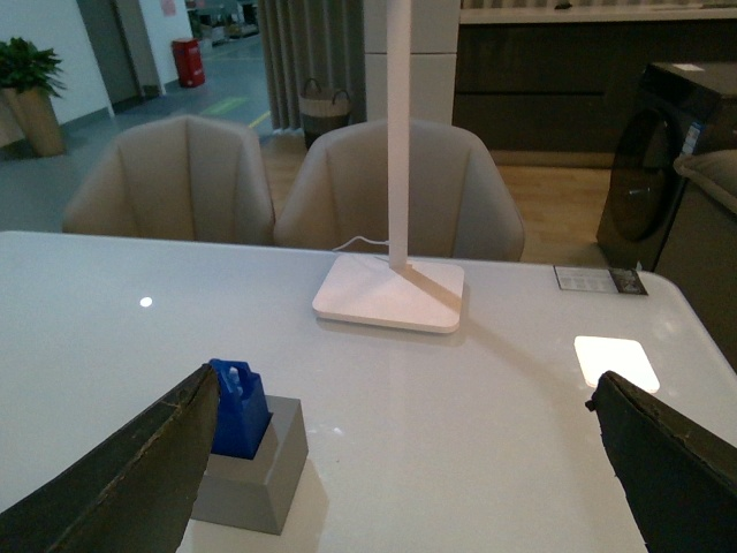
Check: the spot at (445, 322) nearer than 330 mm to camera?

no

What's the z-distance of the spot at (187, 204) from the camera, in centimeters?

I'd say 104.8 cm.

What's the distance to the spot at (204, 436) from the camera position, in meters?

Roughly 0.091 m.

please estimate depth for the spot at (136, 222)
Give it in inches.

The camera is 41.0 in from the spot at (136, 222).

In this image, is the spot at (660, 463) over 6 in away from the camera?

no

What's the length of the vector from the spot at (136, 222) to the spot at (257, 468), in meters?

About 0.852 m apart.

